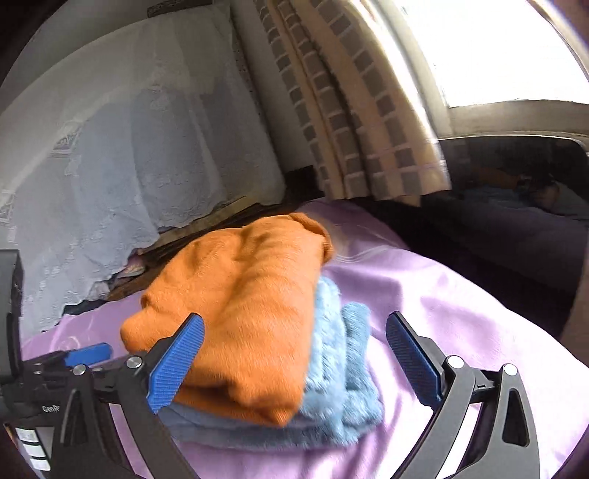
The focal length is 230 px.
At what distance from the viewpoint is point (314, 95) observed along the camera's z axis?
36.1 centimetres

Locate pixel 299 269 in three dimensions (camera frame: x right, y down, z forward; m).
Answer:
(0.001, 0.013, 0.151)

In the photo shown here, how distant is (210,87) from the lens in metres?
0.608

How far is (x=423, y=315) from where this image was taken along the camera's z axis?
18.9cm

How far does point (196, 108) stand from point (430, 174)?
2.324 ft

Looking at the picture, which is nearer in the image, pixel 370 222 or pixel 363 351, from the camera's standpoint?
pixel 363 351

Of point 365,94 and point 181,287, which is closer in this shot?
point 181,287

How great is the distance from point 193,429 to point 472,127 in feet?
2.077

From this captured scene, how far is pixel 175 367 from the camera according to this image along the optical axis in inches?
2.87

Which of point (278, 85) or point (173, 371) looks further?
point (278, 85)

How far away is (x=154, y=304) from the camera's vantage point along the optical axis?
0.140 m

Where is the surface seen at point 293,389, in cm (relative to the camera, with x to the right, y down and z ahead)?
(-0.2, 6.6, 9.3)

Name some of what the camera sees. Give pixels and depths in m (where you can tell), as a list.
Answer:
- orange garment (239,295): 0.137 m
- dark bin (515,192)
- blue fleece (342,369): 0.135 m
- bright window (496,48)

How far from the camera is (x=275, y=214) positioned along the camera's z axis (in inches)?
29.18

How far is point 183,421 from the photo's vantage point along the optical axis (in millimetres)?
120

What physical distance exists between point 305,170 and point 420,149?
49.9cm

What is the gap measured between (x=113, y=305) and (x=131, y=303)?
0.087 meters

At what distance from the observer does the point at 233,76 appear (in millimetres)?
632
